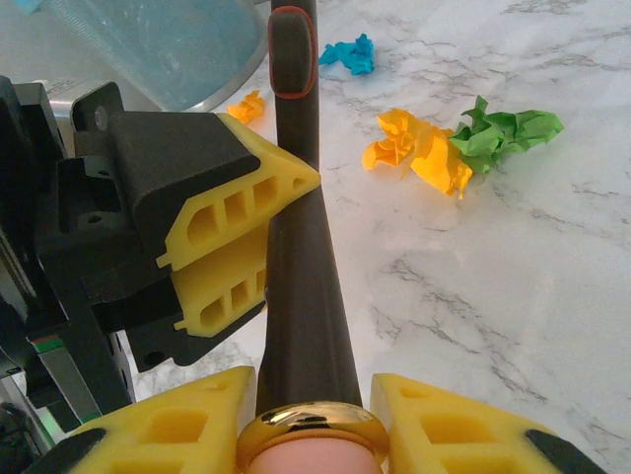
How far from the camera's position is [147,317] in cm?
10.7

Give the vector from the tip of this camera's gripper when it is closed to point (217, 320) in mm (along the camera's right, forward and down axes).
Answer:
(-32, 31, -10)

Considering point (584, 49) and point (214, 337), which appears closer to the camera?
point (214, 337)

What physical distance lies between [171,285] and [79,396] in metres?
0.04

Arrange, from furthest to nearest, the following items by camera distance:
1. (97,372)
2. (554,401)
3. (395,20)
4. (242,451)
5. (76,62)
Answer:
1. (76,62)
2. (395,20)
3. (554,401)
4. (97,372)
5. (242,451)

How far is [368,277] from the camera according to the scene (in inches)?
11.37

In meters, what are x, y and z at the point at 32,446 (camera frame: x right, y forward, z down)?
(-0.274, 0.373, 0.200)

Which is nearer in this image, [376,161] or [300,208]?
[300,208]

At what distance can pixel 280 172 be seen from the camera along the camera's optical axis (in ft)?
0.40

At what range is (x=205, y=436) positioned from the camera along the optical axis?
0.06m

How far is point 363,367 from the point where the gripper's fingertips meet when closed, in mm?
173

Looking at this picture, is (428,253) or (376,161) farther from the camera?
(376,161)

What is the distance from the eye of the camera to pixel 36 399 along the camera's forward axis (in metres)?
0.10

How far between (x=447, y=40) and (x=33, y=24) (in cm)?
58.7

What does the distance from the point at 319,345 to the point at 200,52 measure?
1.735 ft

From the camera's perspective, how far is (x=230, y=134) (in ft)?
0.39

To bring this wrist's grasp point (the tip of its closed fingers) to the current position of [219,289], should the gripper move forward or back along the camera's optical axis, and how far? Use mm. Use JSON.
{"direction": "forward", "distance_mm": 26}

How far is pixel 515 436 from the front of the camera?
0.201 feet

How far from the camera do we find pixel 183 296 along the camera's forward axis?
0.11m

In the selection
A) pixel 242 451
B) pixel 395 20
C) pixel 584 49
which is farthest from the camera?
pixel 395 20

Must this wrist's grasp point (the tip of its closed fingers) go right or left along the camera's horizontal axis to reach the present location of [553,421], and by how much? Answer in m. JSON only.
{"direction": "right", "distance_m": 0.118}

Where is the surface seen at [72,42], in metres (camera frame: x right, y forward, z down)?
(-0.382, 0.604, -0.310)

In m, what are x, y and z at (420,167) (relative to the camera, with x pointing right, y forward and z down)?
(0.080, 0.295, -0.055)

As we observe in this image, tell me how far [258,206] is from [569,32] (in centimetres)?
32.9

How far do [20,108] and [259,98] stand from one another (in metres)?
0.43

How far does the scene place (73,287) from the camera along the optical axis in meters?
0.09

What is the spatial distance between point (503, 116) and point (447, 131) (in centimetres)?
4.1
